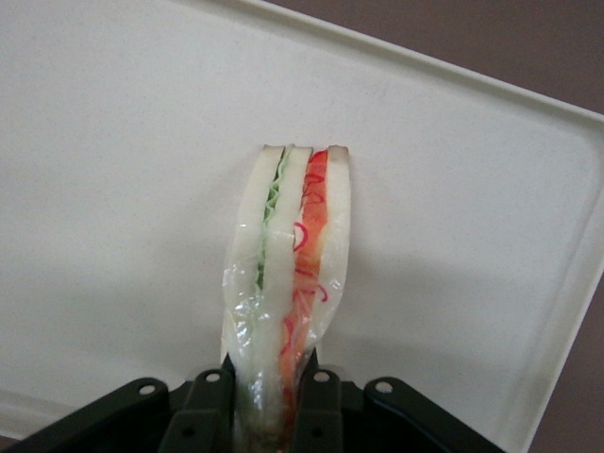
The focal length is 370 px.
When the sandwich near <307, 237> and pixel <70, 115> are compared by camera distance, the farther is pixel <70, 115>.
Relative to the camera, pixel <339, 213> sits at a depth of 16 centimetres.
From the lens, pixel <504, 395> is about 22 centimetres away.
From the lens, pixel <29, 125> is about 19 centimetres away.
